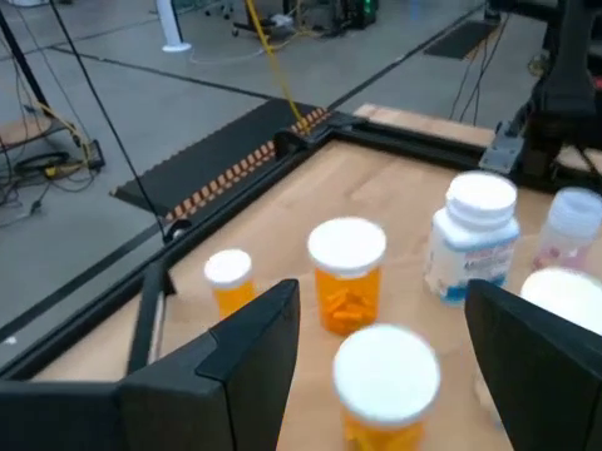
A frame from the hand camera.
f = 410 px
Less than 3.5 m between the lens and the spot at x=97, y=266?
Answer: Yes.
Is it the spot at x=427, y=97 or the spot at x=177, y=256 that's farther from the camera?
Answer: spot at x=427, y=97
How far does the spot at x=537, y=370 sit from the spot at x=177, y=256, in m? A rough figure will do. Just the number.
Answer: 0.5
What's the depth of the spot at x=422, y=40 in this frame, in m? A rough figure will do. Just the number.
Answer: 4.3
I want to know how far the spot at x=24, y=296 is from the camera. (Unit: m) A rough figure will do. Just the number.
Answer: 1.8
From where the camera sits, does the spot at x=537, y=370 lie nearer than the spot at x=220, y=176?
Answer: Yes.
what's the real distance the spot at x=97, y=266 to the spot at x=24, y=296
(Unit: m) A rough figure will do. Just the number.
Answer: 0.3
